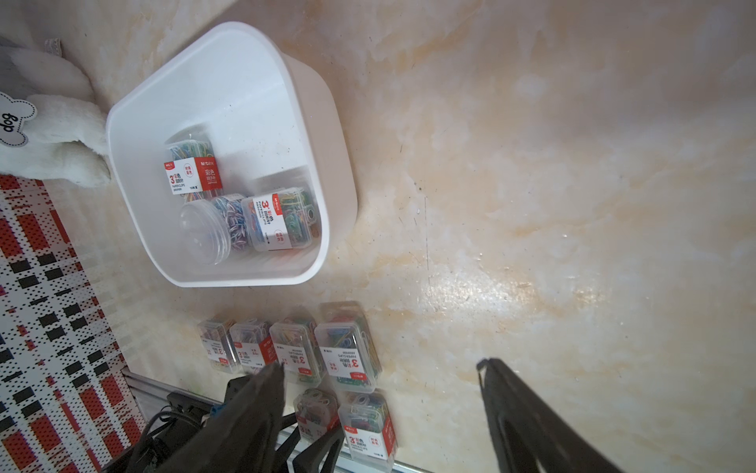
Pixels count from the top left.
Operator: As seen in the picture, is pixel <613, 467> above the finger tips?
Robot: No.
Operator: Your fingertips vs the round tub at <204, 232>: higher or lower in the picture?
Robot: Lower.
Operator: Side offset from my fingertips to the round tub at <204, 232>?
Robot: Left 16.6 centimeters.
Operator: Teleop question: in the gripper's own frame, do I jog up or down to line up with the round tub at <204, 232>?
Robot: Down.
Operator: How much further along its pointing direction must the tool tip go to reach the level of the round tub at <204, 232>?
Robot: 15.9 centimeters.
